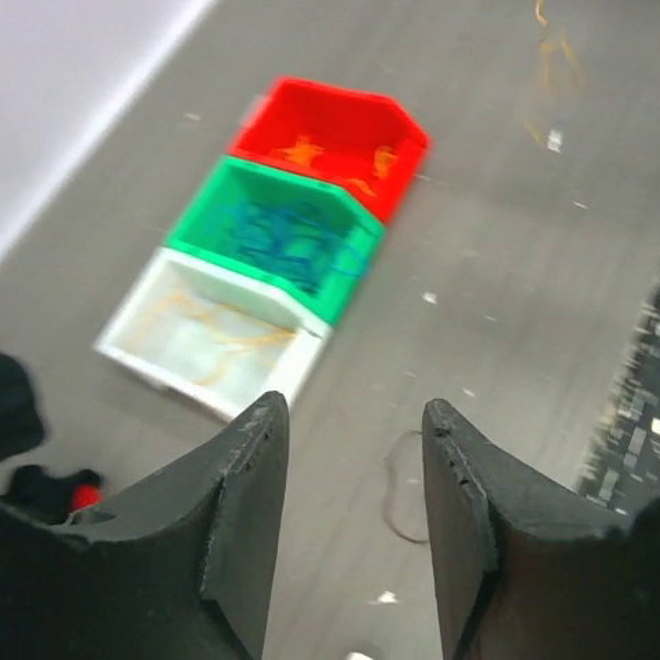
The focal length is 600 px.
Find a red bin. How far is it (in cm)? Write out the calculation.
Location: (330, 134)
Endpoints: (262, 104), (414, 173)
Size in pixels = √((414 - 262)² + (173 - 104)²) = 167 px
Actual size ≈ 18.5 cm
Distance = focal length · actual size / size in pixels = 600 · 18.5 / 167 = 66.5 cm
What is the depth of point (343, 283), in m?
0.576
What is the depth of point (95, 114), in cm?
79.2
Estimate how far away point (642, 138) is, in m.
0.631
